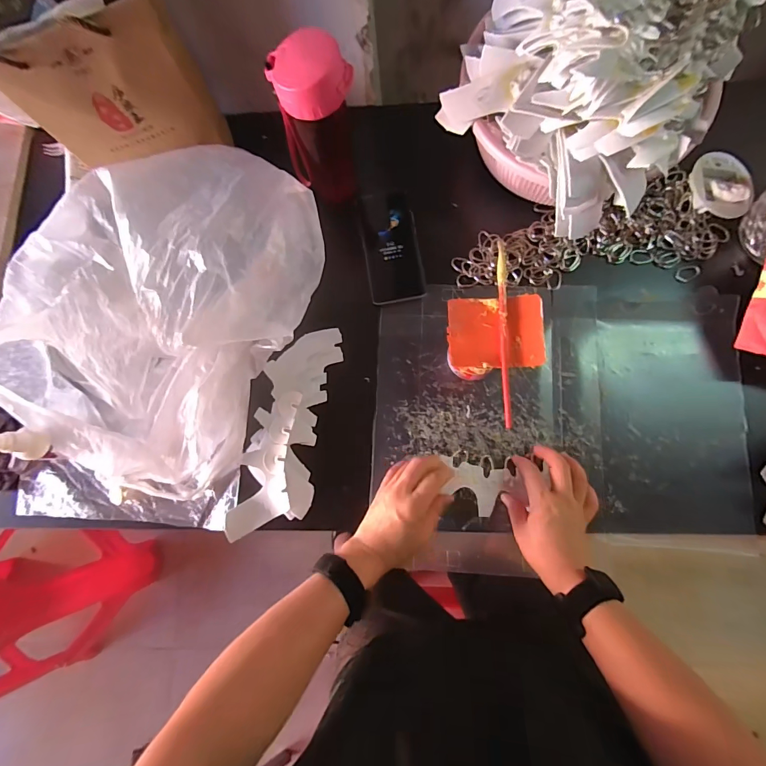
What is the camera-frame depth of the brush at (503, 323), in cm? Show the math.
Edge pixels: (501, 240), (506, 429)
True size parallel to the image plane ≈ 20.5 cm
Size in pixels = √((506 − 501)² + (429 − 240)²) = 189 px
Focal length ≈ 390 px
Distance from the camera = focal length × true size / size in pixels = 390 × 20.5 / 189 = 42.3 cm
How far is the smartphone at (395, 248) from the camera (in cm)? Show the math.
Edge pixels: (378, 190), (399, 302)
True size parallel to the image plane ≈ 15.3 cm
Size in pixels = √((399 − 378)² + (302 − 190)²) = 114 px
Distance from the camera = focal length × true size / size in pixels = 390 × 15.3 / 114 = 52.3 cm
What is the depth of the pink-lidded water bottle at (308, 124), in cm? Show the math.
Edge pixels: (296, 30), (347, 199)
True size parallel to the image plane ≈ 20.7 cm
Size in pixels = √((347 − 296)² + (199 − 30)²) = 177 px
Distance from the camera = focal length × true size / size in pixels = 390 × 20.7 / 177 = 45.6 cm
